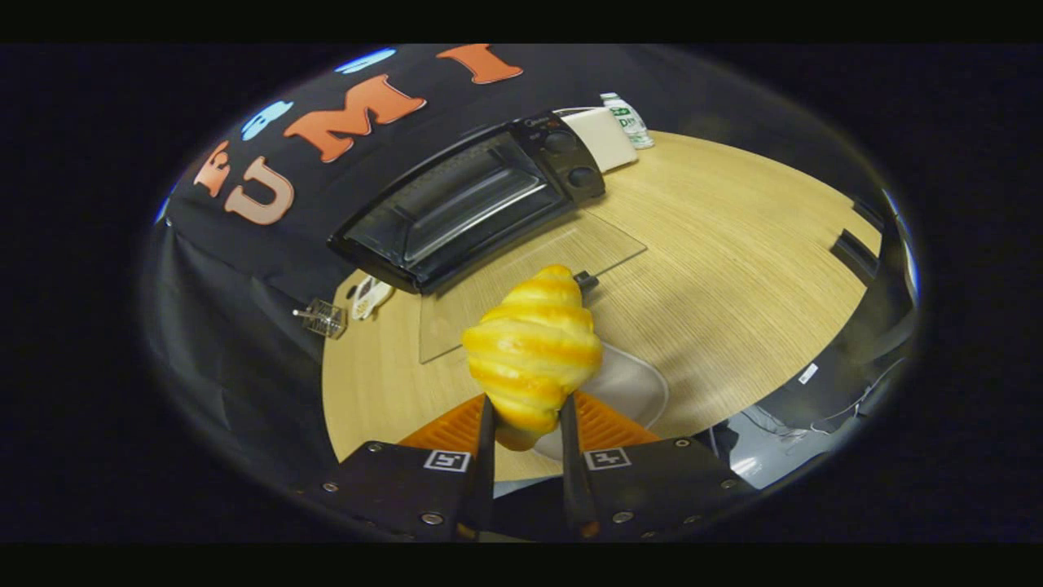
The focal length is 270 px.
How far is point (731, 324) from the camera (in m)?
0.180
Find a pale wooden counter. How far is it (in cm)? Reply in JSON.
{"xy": [733, 269], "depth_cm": 20.1}
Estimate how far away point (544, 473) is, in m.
0.188
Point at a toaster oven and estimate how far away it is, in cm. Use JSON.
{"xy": [468, 200], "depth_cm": 38.4}
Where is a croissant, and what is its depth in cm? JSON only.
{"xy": [534, 350], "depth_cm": 11.7}
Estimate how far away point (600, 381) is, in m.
0.215
